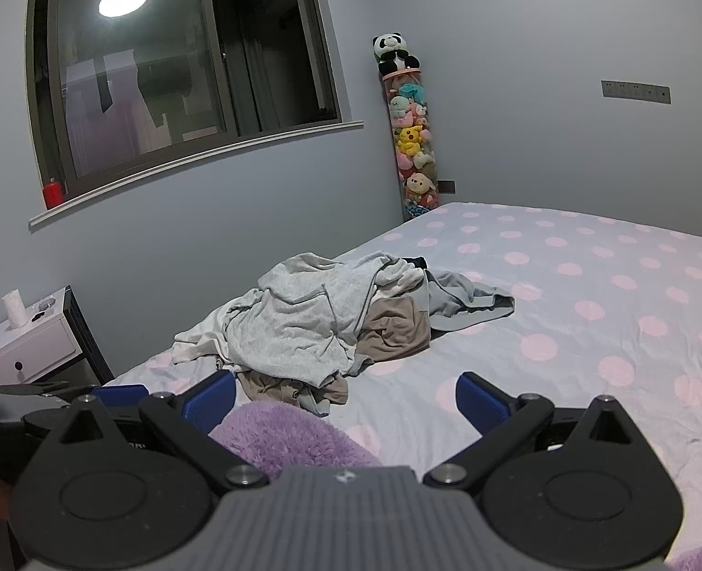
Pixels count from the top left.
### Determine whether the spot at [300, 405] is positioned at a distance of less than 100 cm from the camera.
Yep

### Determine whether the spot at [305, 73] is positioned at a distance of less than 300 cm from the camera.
Yep

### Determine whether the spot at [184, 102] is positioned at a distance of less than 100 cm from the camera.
Nope

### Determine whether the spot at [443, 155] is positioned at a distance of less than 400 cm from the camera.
Yep

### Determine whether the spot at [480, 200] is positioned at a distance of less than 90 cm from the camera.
Nope

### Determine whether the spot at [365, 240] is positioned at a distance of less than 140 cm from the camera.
Nope

